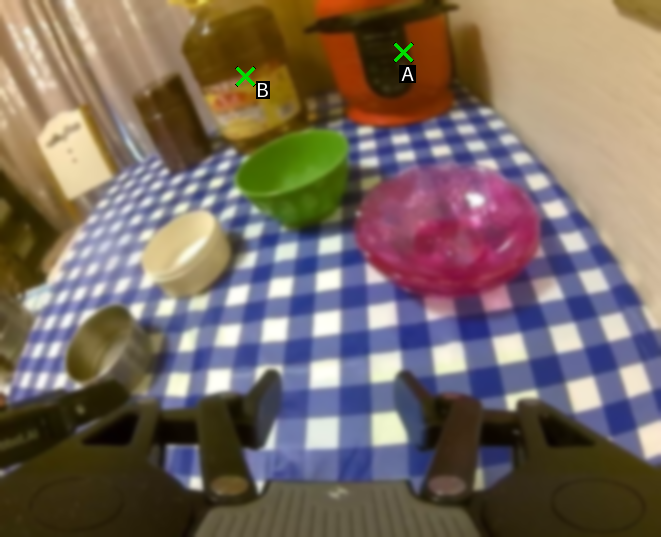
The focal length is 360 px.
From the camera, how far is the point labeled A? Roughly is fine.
48 cm

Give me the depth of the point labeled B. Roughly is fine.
54 cm

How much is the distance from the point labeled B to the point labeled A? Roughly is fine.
25 cm

